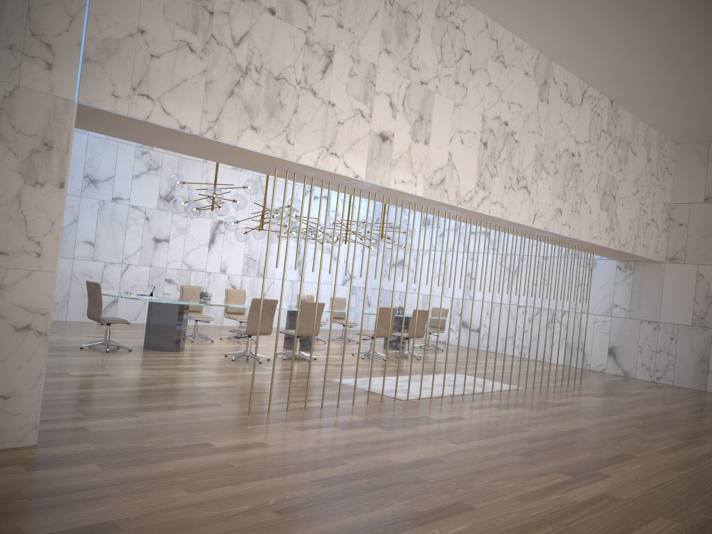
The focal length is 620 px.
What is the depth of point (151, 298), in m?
9.215
